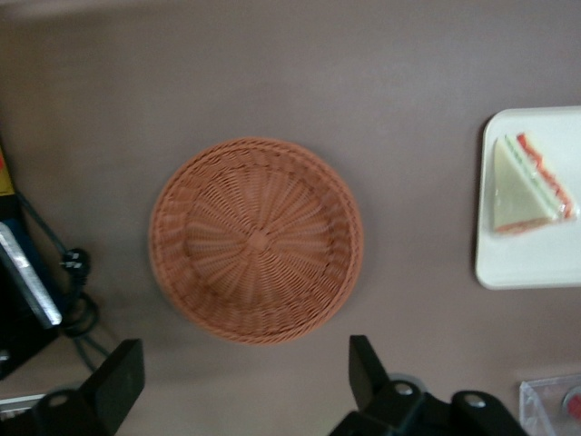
[request] Would you say the spot at pixel (216, 104) sits under 0.83 m away from the camera?
[1] Yes [2] No
[reply] [1]
[request] Depth reading at the spot at pixel (211, 101)?
[1] 0.496 m [2] 0.239 m
[reply] [1]
[request] How far is the spot at pixel (429, 213) from me, looking through this camera?
[1] 0.947 m [2] 0.532 m [3] 0.298 m [4] 0.167 m
[reply] [2]
[request] Say how far the spot at pixel (562, 250) is from the spot at pixel (150, 212).
[1] 0.634 m [2] 0.183 m [3] 1.178 m [4] 0.341 m
[reply] [1]
[request] The spot at pixel (465, 262) — depth?
[1] 1.029 m [2] 1.936 m [3] 0.547 m [4] 0.291 m
[reply] [3]
